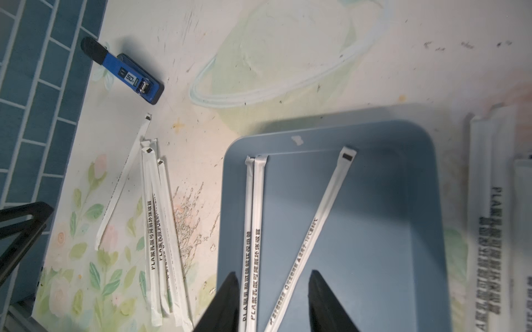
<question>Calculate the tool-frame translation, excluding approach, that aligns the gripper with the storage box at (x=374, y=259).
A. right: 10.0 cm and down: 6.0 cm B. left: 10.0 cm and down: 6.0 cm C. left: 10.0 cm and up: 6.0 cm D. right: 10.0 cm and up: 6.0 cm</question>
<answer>A</answer>
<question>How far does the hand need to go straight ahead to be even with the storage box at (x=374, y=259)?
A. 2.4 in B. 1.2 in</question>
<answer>A</answer>
